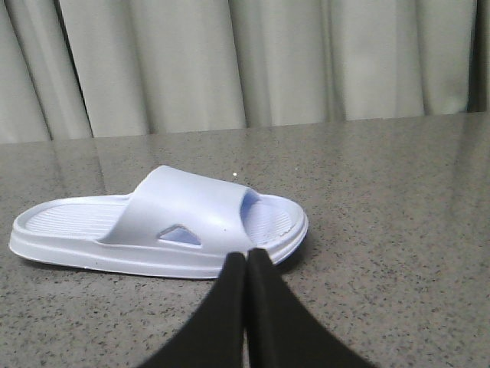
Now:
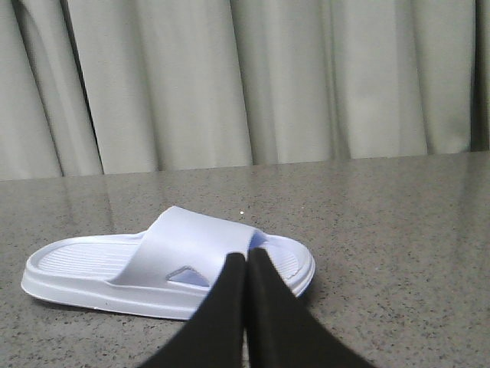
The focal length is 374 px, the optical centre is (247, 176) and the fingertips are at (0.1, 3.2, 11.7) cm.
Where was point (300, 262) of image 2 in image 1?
[293, 220]
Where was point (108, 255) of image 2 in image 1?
[97, 216]
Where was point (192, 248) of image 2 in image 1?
[183, 207]
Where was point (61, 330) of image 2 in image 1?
[51, 289]
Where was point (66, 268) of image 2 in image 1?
[55, 229]
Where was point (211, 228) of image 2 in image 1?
[202, 188]
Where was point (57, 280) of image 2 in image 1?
[45, 240]
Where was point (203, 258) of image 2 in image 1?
[195, 217]
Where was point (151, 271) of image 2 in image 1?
[140, 230]
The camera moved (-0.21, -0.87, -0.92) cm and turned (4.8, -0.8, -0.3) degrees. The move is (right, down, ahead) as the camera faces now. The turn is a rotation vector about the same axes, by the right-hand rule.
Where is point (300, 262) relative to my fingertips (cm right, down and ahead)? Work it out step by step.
Same point in image 1: (293, 220)
Lens distortion: small
With the camera's turn undone = (293, 220) rotated by (-4.8, 0.8, 0.3) degrees = (299, 253)
Parallax in y = 253 - 262 = -9 px, too small to triangulate
Depth by eye ≈ 27.9 cm
Right of the camera = (x - centre x) × depth / focal length = (300 - 247) × 27.9 / 374 = 4.0 cm
Down from the camera = (y - centre y) × depth / focal length = (262 - 176) × 27.9 / 374 = 6.4 cm
From the fingertips = (right, down, depth) - fingertips = (4.0, 6.4, 27.9) - (0.1, 3.2, 11.7) = (3.9, 3.2, 16.2) cm
Between the fingers? no
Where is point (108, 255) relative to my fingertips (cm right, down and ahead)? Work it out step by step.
Same point in image 1: (97, 216)
Lens distortion: small
With the camera's turn undone = (97, 216) rotated by (-4.8, 0.8, 0.3) degrees = (101, 247)
Parallax in y = 247 - 255 = -8 px, too small to triangulate
Depth by eye ≈ 32.8 cm
Right of the camera = (x - centre x) × depth / focal length = (108 - 247) × 32.8 / 374 = -12.2 cm
Down from the camera = (y - centre y) × depth / focal length = (255 - 176) × 32.8 / 374 = 6.9 cm
From the fingertips = (right, down, depth) - fingertips = (-12.2, 6.9, 32.8) - (0.1, 3.2, 11.7) = (-12.3, 3.7, 21.1) cm
Between the fingers? no
